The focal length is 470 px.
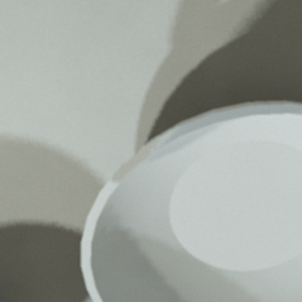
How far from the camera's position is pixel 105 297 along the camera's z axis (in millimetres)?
171

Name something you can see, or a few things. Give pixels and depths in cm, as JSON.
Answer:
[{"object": "bowl", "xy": [260, 237], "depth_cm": 19.3}]

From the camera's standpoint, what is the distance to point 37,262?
0.695ft

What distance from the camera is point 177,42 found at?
0.160 m

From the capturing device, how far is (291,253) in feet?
0.645

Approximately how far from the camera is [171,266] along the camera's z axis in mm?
196
